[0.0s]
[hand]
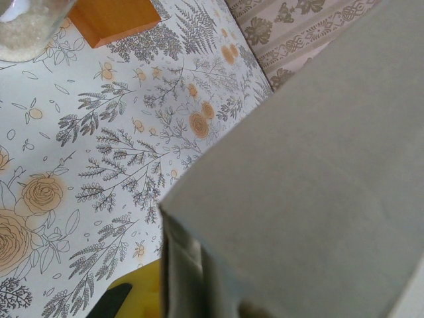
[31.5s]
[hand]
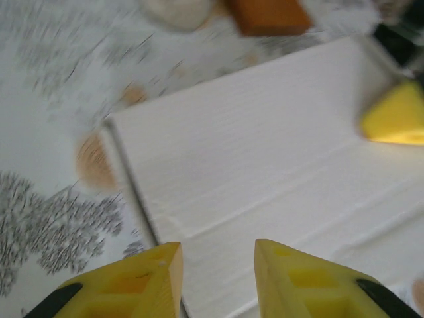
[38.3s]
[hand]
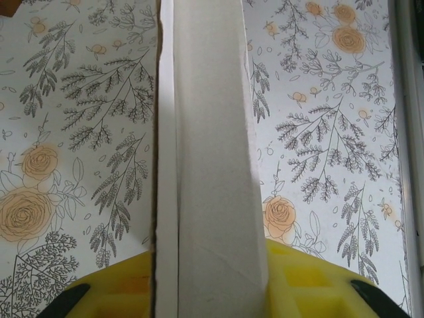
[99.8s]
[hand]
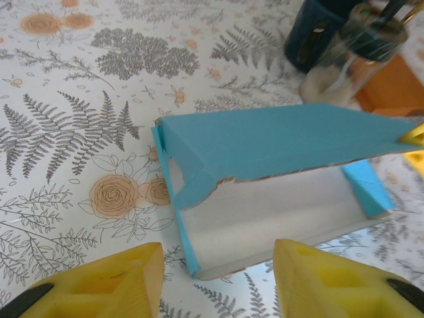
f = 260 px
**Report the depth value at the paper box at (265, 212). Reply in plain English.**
The distance between the lens and the paper box at (265, 212) is 24.8 cm.

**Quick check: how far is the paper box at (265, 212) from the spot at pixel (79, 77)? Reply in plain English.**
The distance separating the paper box at (265, 212) and the spot at pixel (79, 77) is roughly 24.3 cm.

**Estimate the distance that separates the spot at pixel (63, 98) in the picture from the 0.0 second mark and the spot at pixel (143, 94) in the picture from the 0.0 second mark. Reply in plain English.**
Measured in 3D, the distance from the spot at pixel (63, 98) in the picture from the 0.0 second mark to the spot at pixel (143, 94) in the picture from the 0.0 second mark is 9.5 cm.

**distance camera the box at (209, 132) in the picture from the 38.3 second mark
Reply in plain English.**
The box at (209, 132) in the picture from the 38.3 second mark sits 7.8 cm from the camera.

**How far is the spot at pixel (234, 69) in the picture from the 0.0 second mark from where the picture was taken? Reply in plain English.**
From the lens, the spot at pixel (234, 69) in the picture from the 0.0 second mark is about 52.0 cm away.

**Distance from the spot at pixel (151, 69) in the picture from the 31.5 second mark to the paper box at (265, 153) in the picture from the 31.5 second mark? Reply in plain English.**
The real-world distance between the paper box at (265, 153) in the picture from the 31.5 second mark and the spot at pixel (151, 69) in the picture from the 31.5 second mark is approximately 11.7 cm.

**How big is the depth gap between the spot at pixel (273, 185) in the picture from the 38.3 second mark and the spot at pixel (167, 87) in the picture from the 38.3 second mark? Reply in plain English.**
The distance from the camera to the spot at pixel (273, 185) in the picture from the 38.3 second mark exceeds that to the spot at pixel (167, 87) in the picture from the 38.3 second mark by 14.2 cm.

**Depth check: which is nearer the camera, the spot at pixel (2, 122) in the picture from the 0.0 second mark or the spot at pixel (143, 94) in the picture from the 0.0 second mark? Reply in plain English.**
Out of the spot at pixel (2, 122) in the picture from the 0.0 second mark and the spot at pixel (143, 94) in the picture from the 0.0 second mark, closest to the camera is the spot at pixel (2, 122) in the picture from the 0.0 second mark.

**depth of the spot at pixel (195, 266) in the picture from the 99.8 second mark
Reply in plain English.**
The z-distance from the camera to the spot at pixel (195, 266) in the picture from the 99.8 second mark is 20.5 cm.

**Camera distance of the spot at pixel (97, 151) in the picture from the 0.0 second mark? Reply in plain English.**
Relative to the camera, the spot at pixel (97, 151) in the picture from the 0.0 second mark sits at a depth of 23.8 cm.

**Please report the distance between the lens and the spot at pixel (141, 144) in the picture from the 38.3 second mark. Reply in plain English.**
From where the picture was taken, the spot at pixel (141, 144) in the picture from the 38.3 second mark is about 22.1 cm away.

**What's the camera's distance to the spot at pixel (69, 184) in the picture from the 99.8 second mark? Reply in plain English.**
The z-distance from the camera to the spot at pixel (69, 184) in the picture from the 99.8 second mark is 22.1 cm.

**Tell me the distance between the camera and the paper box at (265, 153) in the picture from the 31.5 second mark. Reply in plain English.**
Relative to the camera, the paper box at (265, 153) in the picture from the 31.5 second mark sits at a depth of 15.8 cm.

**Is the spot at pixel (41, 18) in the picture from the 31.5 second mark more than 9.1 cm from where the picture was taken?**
Yes.

